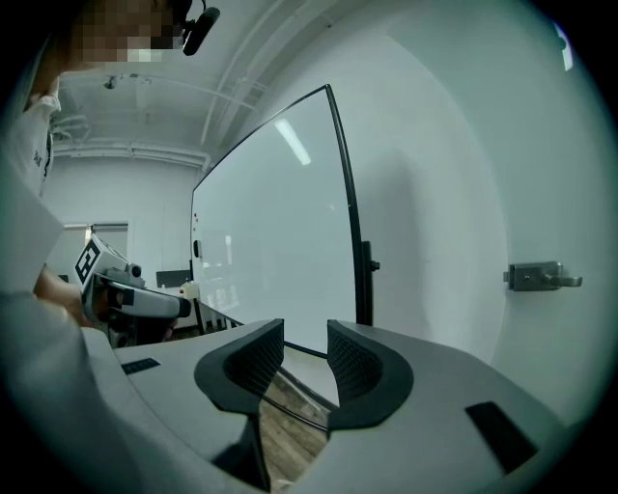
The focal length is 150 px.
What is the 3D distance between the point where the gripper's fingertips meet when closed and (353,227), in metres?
0.268

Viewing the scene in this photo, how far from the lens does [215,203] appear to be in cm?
70.8

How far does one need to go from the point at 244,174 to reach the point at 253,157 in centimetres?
8.0

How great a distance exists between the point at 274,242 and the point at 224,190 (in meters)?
0.463

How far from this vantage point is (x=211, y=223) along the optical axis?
0.726 meters

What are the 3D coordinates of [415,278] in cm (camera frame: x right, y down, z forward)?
(38.5, 10.9, 45.2)

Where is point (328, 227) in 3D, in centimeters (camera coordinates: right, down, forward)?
(5.1, -5.3, 36.5)

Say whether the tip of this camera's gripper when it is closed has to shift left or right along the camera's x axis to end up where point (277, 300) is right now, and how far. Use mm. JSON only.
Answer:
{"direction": "left", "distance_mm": 96}

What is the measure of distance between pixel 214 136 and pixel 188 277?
2.388m

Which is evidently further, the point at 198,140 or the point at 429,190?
the point at 198,140

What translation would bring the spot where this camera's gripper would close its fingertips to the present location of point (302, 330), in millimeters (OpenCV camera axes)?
(-12, 198, 304)

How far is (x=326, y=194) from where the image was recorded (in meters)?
0.366

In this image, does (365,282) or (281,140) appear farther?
(281,140)

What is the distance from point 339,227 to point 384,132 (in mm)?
533

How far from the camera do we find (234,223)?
0.598 metres

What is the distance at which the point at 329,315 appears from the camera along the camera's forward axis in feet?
1.193

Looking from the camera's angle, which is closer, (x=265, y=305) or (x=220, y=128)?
(x=265, y=305)

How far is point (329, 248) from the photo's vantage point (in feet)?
1.197

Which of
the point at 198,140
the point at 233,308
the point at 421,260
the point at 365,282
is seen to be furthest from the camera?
the point at 198,140

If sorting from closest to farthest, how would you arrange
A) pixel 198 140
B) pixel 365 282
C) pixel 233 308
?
pixel 365 282
pixel 233 308
pixel 198 140

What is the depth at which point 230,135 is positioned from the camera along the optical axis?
2.049 metres

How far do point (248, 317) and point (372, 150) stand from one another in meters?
0.897

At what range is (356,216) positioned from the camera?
1.079 feet

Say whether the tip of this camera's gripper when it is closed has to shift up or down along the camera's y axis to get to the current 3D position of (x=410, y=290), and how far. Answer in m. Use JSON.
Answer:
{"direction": "down", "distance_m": 0.104}

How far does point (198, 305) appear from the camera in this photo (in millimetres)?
938

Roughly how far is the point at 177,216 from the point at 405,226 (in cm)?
272.7

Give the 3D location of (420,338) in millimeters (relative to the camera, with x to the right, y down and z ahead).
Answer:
(422, 341, 419)
